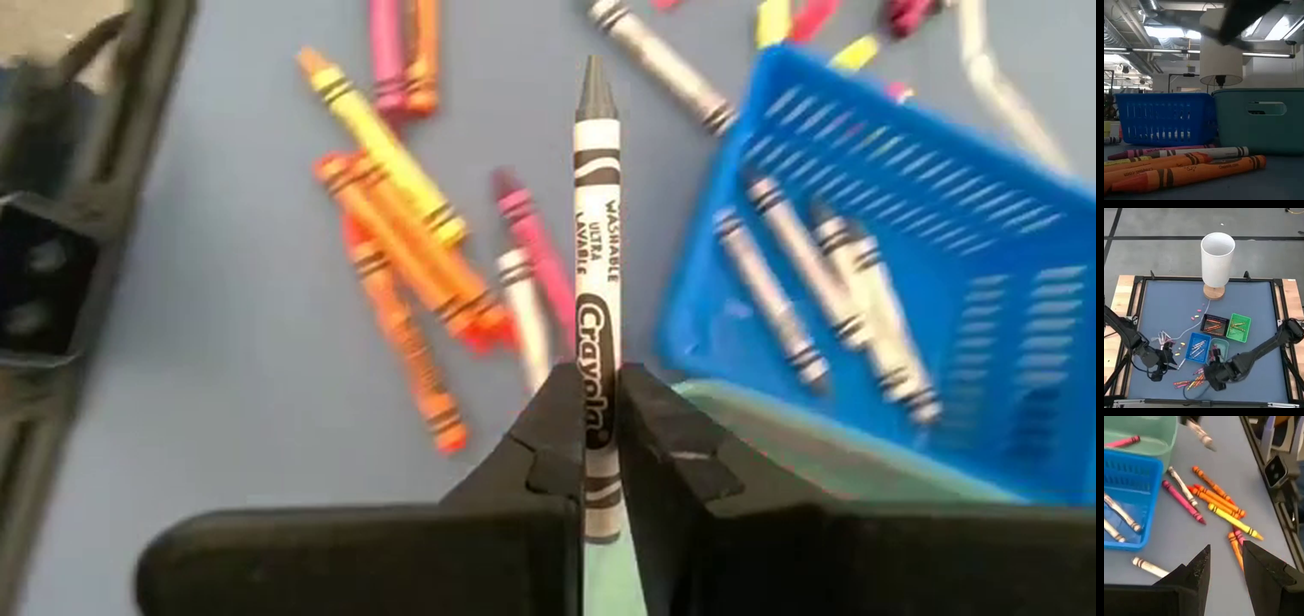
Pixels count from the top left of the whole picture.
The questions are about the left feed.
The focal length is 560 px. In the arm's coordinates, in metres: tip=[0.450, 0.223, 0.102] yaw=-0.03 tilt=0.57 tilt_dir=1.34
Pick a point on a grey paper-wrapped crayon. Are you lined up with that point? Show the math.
Grey paper-wrapped crayon: at (593, 257)
Going straight down, the gripper lands at: (538, 408)
Error right in the picture ≈ -0.004 m
Error up in the picture ≈ 0.025 m
Picture right, in the arm's axes = (cos(yaw), sin(yaw)) = (cos(-0.03), sin(-0.03)) = (1.000, -0.030)
Picture up, in the arm's axes = (-sin(yaw), cos(yaw)) = (0.030, 1.000)
Move = error right × picture right + error up × picture up = -0.004 × (1.000, -0.030) + 0.025 × (0.030, 1.000) = (-0.003, 0.025) m
Goal = tip + move = (0.450, 0.223) + (-0.003, 0.025) = (0.447, 0.248) m
Distance to move = √((-0.003)² + 0.025²) = 0.025 m
Lined up (within 0.02 m)? 0.025 ≥ 0.02, so no
